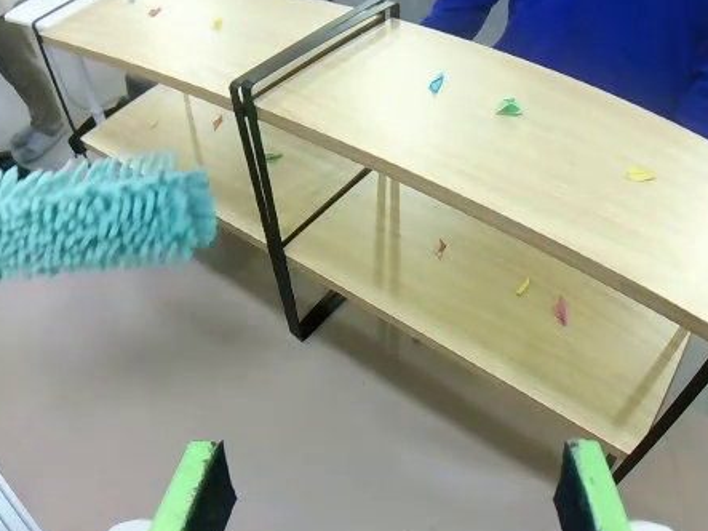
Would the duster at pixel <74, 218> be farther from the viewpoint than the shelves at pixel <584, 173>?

Yes

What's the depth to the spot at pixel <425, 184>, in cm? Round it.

39 centimeters

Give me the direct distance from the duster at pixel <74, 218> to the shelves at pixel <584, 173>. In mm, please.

429 millimeters

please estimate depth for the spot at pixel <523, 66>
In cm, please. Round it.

49 centimeters

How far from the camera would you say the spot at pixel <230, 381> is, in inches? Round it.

27 inches

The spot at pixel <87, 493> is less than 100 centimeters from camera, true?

Yes

